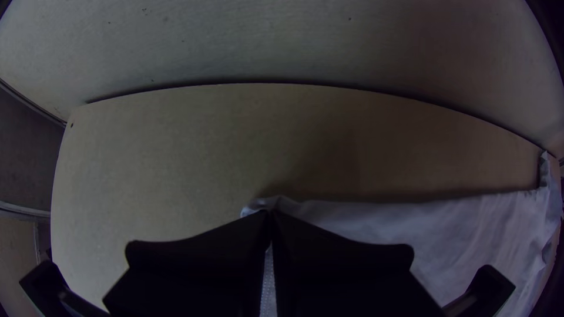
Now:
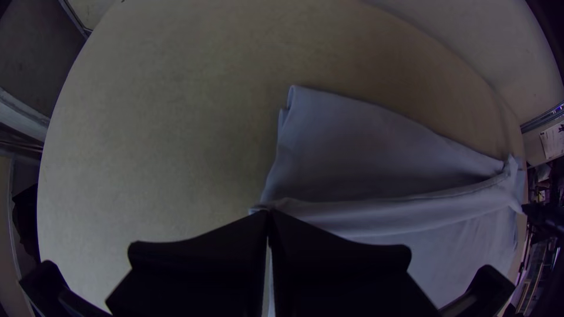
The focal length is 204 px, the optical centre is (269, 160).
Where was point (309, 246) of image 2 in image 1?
on the gripper
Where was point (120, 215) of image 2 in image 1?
out of view
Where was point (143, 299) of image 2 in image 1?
on the gripper
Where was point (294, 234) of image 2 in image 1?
on the gripper
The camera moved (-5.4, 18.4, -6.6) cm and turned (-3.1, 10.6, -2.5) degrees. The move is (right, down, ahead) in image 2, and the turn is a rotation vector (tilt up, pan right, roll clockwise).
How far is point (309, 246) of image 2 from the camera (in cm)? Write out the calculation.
Same point in image 1: it moves with the camera, so can't triangulate
Depth by eye ≈ 5.5 cm
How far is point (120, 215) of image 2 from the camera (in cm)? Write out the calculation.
Same point in image 1: out of view, so can't triangulate
Depth by eye ≈ 12.6 cm
